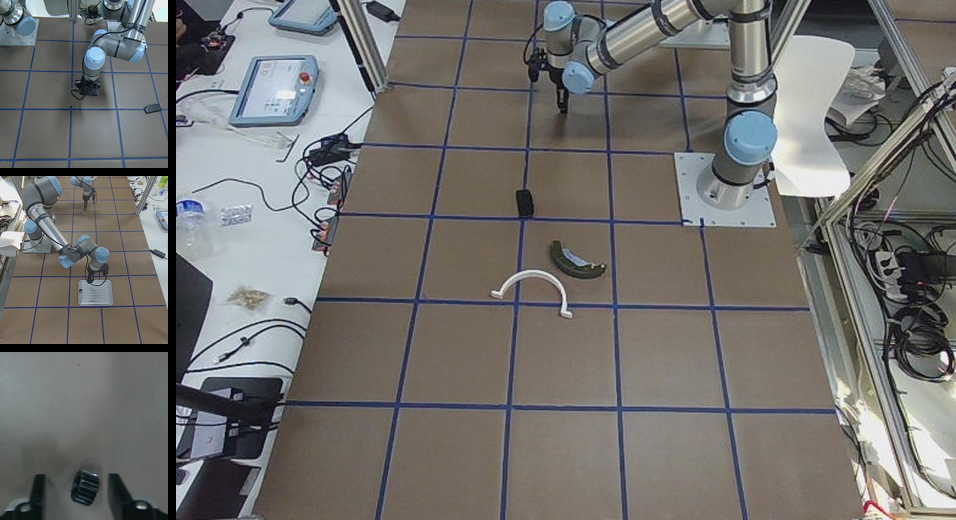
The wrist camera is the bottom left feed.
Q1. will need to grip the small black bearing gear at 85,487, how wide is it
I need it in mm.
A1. The width of the small black bearing gear at 85,487 is 19 millimetres.

